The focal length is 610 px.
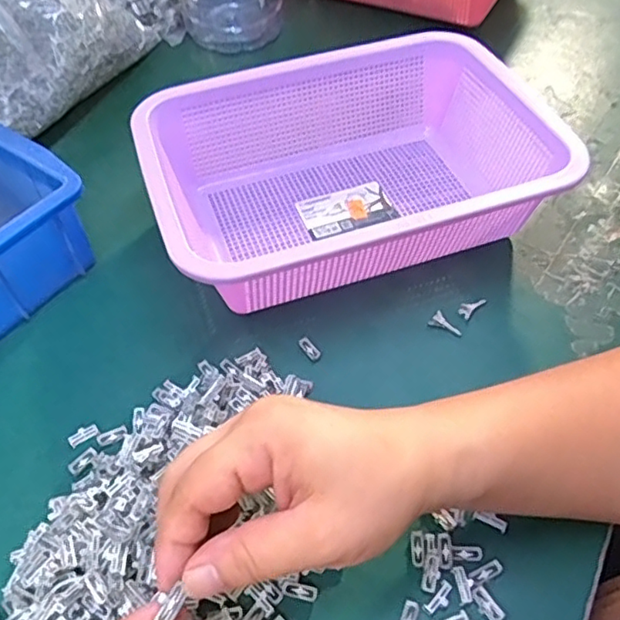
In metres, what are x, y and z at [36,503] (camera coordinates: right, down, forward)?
(-0.146, 0.103, 0.323)

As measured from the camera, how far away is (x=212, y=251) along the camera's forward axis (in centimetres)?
42.5

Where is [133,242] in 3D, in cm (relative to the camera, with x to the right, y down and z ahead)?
(-12.9, -4.9, 44.3)

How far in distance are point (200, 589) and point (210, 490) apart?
0.036 metres

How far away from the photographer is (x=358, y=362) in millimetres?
377

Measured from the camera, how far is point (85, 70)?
508 millimetres

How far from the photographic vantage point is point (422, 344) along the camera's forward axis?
0.384 m

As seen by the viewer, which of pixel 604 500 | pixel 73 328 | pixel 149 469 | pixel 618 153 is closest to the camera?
pixel 604 500

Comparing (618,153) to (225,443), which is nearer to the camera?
(225,443)

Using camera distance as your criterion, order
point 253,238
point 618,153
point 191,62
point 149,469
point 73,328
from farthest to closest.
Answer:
point 191,62 → point 618,153 → point 253,238 → point 73,328 → point 149,469

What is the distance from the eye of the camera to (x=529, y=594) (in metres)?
0.288

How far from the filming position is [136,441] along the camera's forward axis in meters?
0.314

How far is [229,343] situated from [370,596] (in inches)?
6.60

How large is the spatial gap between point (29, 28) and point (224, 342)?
1.038ft

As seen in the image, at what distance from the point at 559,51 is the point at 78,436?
54.5 centimetres

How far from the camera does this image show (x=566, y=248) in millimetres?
428

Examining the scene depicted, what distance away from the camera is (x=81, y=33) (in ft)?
1.637

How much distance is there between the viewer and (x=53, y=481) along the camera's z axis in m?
0.330

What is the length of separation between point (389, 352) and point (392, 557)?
12.5cm

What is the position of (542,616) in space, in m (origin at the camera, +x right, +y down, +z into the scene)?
(0.108, 0.143, 0.282)

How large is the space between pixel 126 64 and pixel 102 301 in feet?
0.900

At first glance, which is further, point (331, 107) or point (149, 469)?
point (331, 107)

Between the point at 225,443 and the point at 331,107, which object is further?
the point at 331,107
